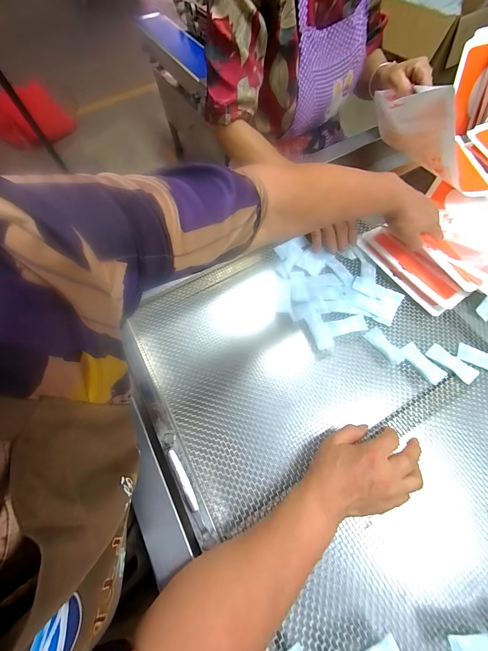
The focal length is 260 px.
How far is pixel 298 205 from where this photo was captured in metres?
0.309

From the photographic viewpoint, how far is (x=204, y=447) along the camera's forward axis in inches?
14.45

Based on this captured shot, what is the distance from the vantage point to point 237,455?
36.3 centimetres

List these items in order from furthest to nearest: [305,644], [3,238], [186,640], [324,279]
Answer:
[324,279] → [305,644] → [186,640] → [3,238]

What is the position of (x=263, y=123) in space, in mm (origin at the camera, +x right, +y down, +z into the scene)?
(44, -453, 582)

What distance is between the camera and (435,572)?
31.1cm

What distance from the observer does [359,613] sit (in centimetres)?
29.2

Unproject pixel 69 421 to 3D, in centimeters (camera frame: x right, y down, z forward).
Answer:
(-14.2, 7.8, 21.1)

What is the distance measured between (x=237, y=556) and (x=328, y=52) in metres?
0.839

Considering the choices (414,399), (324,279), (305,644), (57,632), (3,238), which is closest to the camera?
(3,238)

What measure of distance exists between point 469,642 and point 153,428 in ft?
1.396

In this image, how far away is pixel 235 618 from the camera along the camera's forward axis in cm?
23.1

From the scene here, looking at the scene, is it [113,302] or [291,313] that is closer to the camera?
[113,302]

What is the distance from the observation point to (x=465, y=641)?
278mm

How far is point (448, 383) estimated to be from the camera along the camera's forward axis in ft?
1.292

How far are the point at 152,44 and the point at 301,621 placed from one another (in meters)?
1.901

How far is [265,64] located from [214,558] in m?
0.781

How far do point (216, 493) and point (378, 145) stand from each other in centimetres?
77.7

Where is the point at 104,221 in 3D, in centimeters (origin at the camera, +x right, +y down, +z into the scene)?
(-9.4, -7.1, 17.6)

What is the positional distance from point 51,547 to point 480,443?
0.493 metres

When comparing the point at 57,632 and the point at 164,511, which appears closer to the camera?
the point at 57,632

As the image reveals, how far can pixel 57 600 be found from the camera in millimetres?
144

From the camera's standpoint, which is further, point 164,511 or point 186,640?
point 164,511
